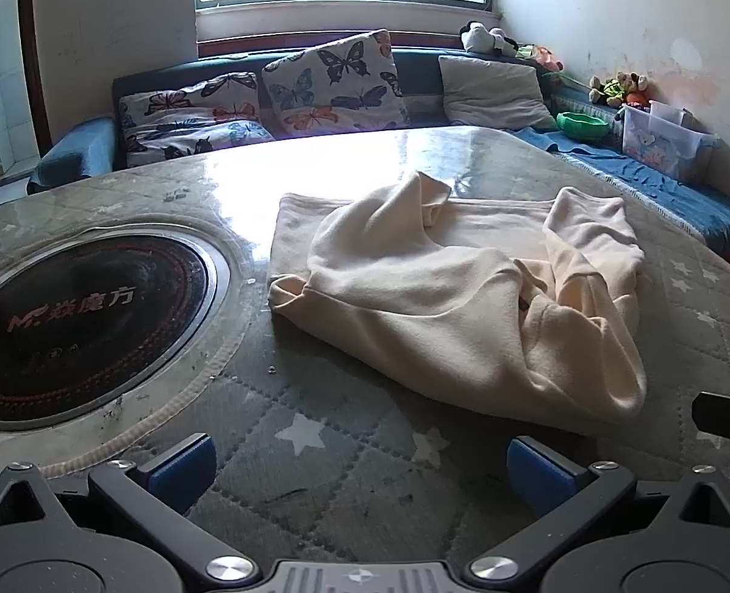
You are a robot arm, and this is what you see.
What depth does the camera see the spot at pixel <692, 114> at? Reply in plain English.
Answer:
The distance between the lens and the spot at pixel <692, 114> is 1530 mm.
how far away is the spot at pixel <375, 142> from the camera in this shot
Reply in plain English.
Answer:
In this image, the depth of the spot at pixel <375, 142> is roughly 607 mm.
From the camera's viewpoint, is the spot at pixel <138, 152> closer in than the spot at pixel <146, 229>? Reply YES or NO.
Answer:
NO
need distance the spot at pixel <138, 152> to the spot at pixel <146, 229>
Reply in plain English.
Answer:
The estimated distance from the spot at pixel <146, 229> to the spot at pixel <138, 152> is 1396 mm.
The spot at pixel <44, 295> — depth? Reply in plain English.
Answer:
Seen from the camera, the spot at pixel <44, 295> lies at a depth of 305 mm.
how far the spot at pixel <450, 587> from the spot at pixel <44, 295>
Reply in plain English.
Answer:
The distance from the spot at pixel <450, 587> to the spot at pixel <44, 295> is 374 mm.
